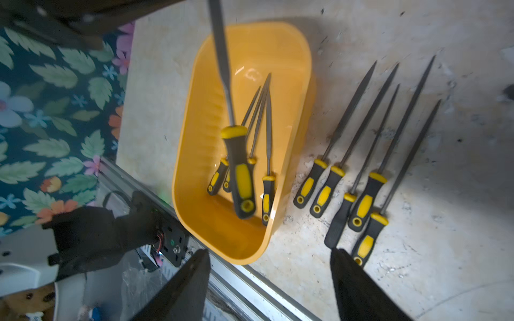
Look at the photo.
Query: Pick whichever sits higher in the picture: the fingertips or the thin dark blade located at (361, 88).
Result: In the picture, the thin dark blade located at (361, 88) appears higher than the fingertips.
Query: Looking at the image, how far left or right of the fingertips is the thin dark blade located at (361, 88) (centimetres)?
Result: Something like 10.3 centimetres to the right.
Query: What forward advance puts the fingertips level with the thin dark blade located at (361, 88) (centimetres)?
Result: Around 14.8 centimetres forward.
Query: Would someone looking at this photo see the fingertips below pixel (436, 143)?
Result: Yes.
